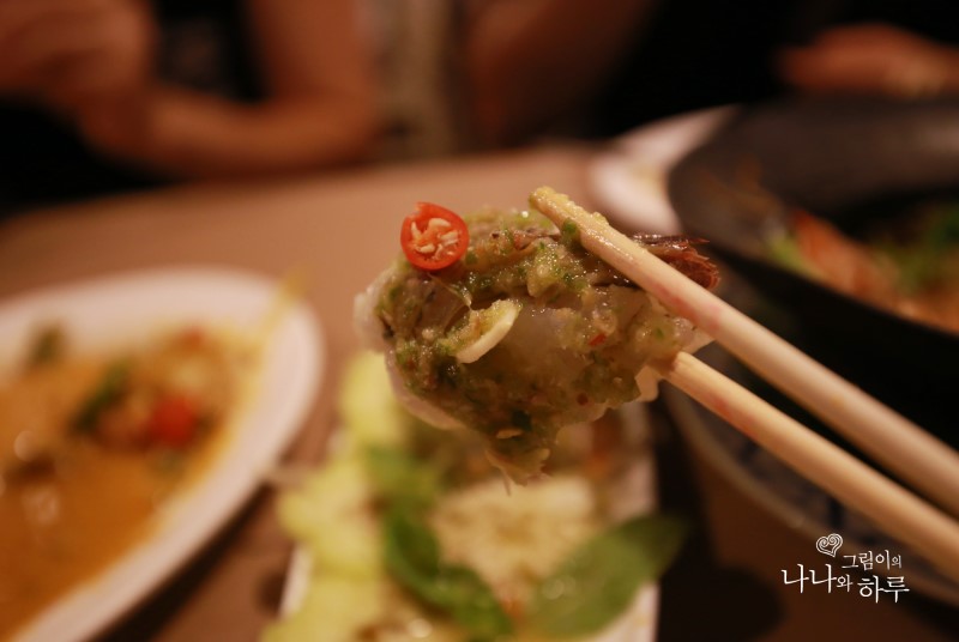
closest to lens, the spot at (572, 532) or the piece of seafood located at (525, 334)	the piece of seafood located at (525, 334)
farther from viewpoint the spot at (564, 312) vs the spot at (634, 488)	the spot at (634, 488)
est. distance the red chili slice located at (433, 237) to the piece of seafood located at (525, 334)	0.019 m
depth at the red chili slice located at (433, 237)	0.113 m
the spot at (950, 483) observed depth	0.093 m
